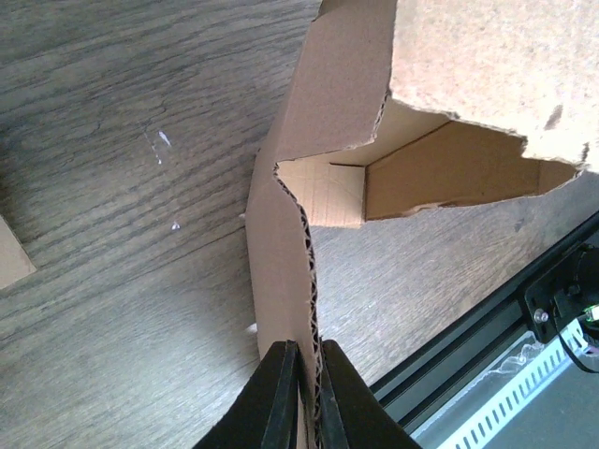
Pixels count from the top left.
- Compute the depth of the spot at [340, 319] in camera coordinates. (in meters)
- 0.315 m
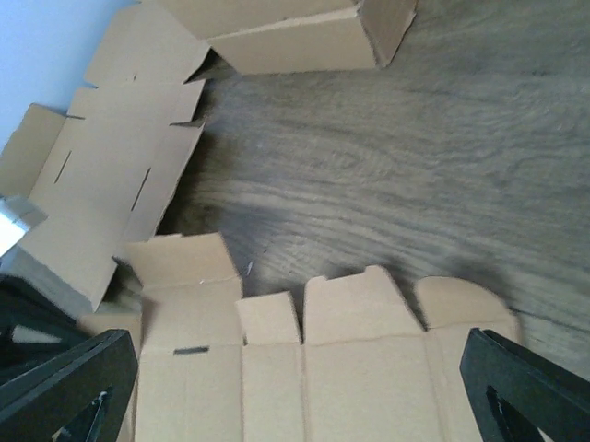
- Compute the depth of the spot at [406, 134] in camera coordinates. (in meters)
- 0.279 m
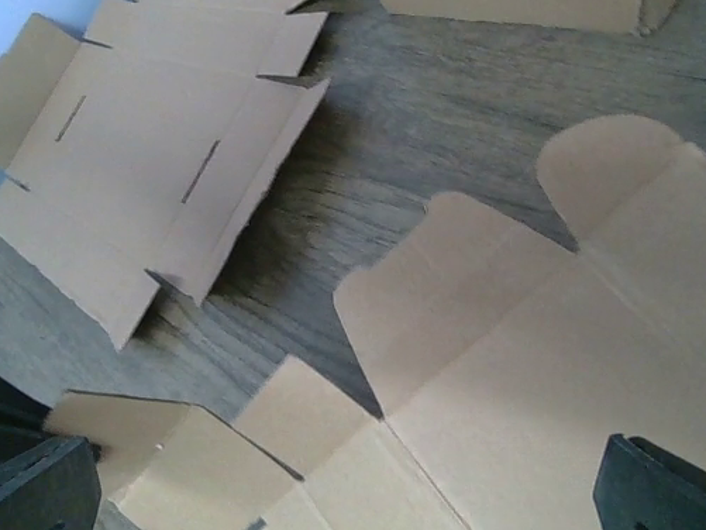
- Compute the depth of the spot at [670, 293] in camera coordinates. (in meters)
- 0.241 m
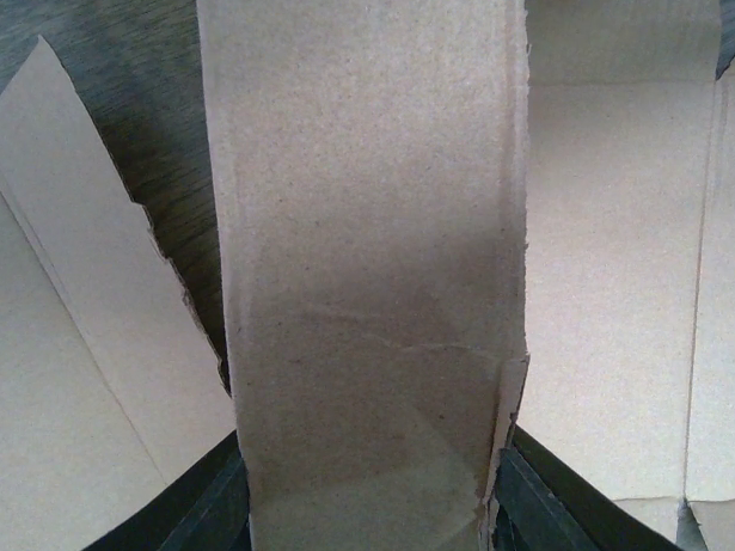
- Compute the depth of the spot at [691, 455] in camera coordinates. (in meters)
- 0.199 m
